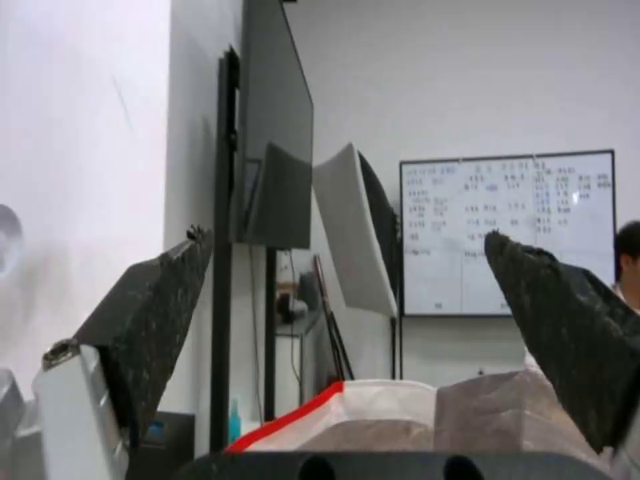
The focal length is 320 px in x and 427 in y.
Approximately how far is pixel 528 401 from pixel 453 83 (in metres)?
2.69

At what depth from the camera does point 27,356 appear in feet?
2.70

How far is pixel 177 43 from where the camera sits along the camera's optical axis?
838 millimetres

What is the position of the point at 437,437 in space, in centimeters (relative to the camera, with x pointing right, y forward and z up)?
(10.9, 30.1, -13.7)

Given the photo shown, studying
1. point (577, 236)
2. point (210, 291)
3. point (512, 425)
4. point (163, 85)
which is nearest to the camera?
point (512, 425)

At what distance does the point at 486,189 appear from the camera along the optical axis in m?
2.52

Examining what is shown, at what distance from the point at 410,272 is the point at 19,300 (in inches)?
91.32

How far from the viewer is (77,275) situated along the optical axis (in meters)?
0.82

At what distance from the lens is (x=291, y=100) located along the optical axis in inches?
48.12

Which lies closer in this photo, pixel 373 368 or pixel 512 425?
pixel 512 425

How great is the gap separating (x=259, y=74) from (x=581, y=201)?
8.801 feet

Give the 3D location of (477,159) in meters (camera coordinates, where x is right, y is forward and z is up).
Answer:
(1.234, 2.535, 0.491)

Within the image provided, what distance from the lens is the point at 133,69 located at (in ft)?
2.68

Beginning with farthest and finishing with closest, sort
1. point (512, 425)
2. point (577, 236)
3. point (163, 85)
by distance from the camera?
point (577, 236)
point (163, 85)
point (512, 425)

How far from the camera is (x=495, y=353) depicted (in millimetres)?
2653

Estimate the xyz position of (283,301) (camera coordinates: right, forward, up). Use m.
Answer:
(-0.243, 2.065, -0.286)

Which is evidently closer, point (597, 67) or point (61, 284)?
point (61, 284)

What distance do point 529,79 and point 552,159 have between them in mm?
508

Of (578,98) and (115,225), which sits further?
(578,98)

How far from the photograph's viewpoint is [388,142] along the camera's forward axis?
266.9cm

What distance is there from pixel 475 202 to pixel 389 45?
1180 millimetres

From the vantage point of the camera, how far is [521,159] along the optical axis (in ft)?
8.21

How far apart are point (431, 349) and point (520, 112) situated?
1598mm
